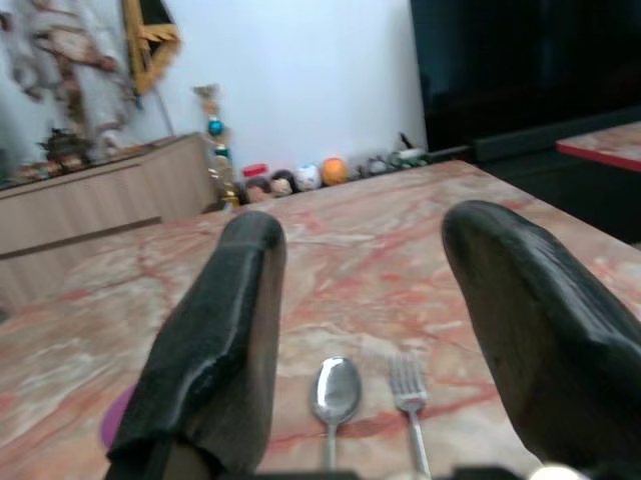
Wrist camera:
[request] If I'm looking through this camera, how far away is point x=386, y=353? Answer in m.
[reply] 0.364 metres
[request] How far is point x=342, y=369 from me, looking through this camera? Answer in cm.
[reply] 32.9 centimetres
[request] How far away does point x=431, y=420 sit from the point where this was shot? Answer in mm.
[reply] 286 millimetres
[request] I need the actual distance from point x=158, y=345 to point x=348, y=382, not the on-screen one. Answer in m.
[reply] 0.276 metres
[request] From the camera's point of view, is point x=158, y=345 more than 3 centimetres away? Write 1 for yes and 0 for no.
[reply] 1
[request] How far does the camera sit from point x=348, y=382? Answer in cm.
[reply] 32.1 centimetres
